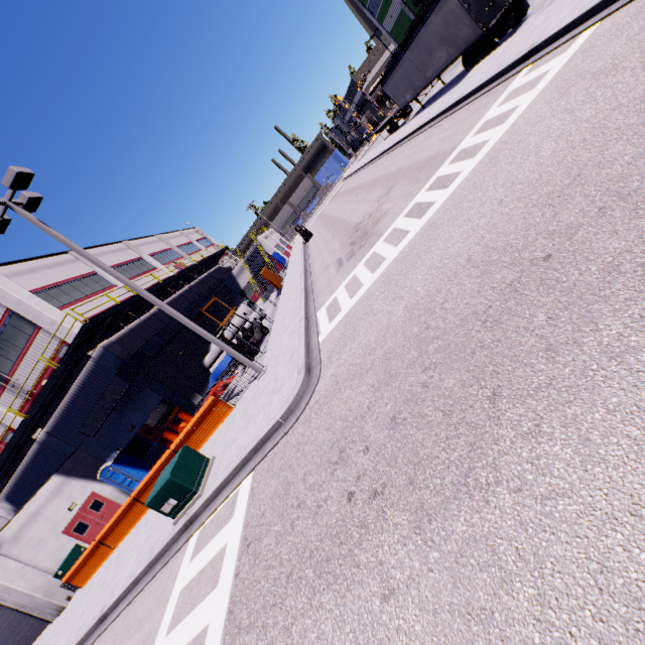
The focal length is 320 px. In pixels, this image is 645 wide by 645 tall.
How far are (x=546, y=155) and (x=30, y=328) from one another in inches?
1035

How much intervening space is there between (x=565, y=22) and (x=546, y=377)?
1122 cm

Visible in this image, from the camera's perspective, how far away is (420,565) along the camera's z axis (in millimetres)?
3086

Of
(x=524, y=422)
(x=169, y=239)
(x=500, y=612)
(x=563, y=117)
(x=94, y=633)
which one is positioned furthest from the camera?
(x=169, y=239)

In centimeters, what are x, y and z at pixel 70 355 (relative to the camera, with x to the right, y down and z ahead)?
(-1401, 182, 1789)

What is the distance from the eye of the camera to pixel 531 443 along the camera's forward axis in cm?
295

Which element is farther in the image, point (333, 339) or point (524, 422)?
point (333, 339)

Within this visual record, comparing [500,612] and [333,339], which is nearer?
[500,612]

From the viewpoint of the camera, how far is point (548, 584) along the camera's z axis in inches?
89.0

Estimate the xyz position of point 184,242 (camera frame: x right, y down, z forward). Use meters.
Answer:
(-19.86, -11.57, 46.56)

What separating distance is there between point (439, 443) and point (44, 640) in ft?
76.8

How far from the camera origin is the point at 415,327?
5906 mm

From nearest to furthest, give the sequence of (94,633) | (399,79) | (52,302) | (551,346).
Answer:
(551,346) → (94,633) → (52,302) → (399,79)

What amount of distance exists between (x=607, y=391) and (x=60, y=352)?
1016 inches

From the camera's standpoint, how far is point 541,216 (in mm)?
4898

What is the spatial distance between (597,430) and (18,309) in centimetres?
2611

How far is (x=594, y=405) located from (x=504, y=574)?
1.55 metres

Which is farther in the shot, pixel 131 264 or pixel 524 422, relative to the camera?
pixel 131 264

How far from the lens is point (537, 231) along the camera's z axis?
475cm

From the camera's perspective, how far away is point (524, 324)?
3.88 metres

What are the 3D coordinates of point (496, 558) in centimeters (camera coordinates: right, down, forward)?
(141, 192, 262)

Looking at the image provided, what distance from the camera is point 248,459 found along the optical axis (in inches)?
330

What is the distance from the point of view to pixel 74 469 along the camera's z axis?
21547mm
